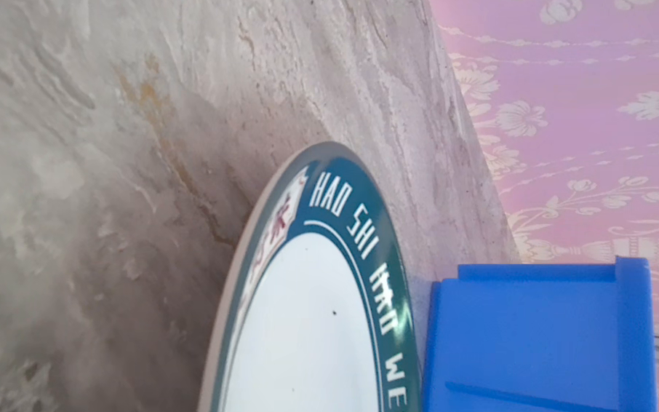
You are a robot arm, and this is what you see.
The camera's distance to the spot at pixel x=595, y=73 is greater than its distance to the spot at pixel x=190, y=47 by 31.5 cm.
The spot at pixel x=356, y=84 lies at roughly 23.2 cm from the camera.
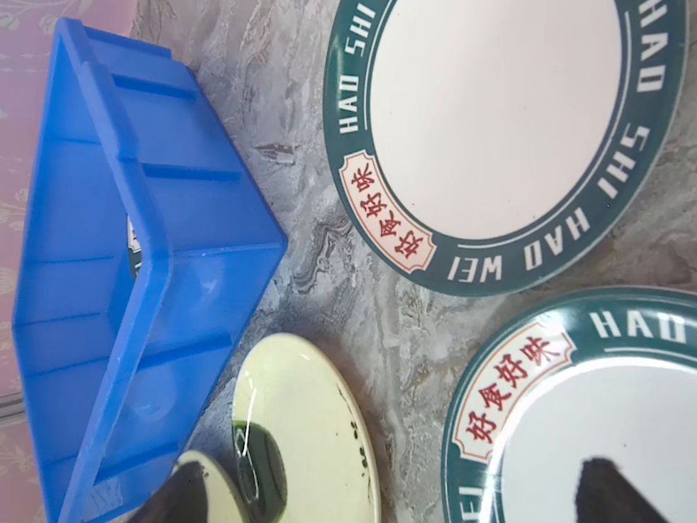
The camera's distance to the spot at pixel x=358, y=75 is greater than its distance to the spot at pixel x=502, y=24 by 6.1 cm.
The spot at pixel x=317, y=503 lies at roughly 33.6 cm from the camera.
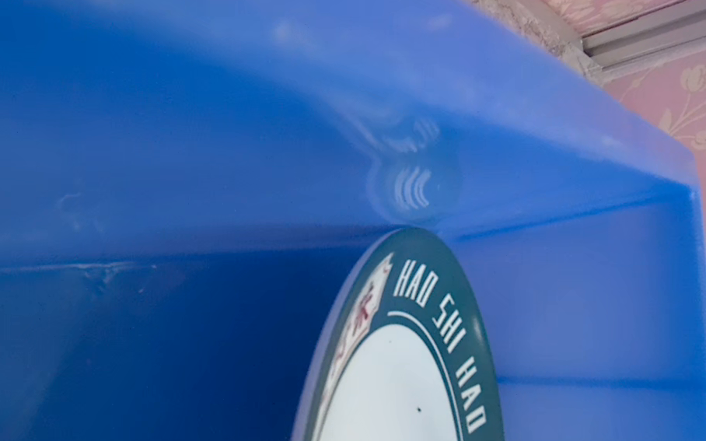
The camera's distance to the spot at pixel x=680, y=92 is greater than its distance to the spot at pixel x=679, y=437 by 37.5 cm.
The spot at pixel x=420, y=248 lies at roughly 16.6 cm from the camera.
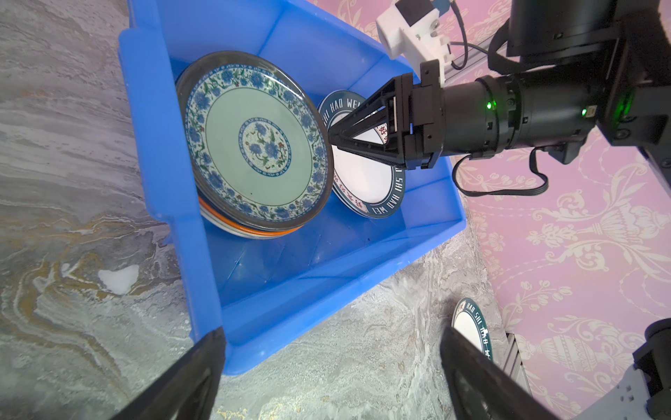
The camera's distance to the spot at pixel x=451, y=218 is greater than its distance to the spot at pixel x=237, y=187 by 16.5 cm.
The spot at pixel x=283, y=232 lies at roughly 20.9 cm from the camera.
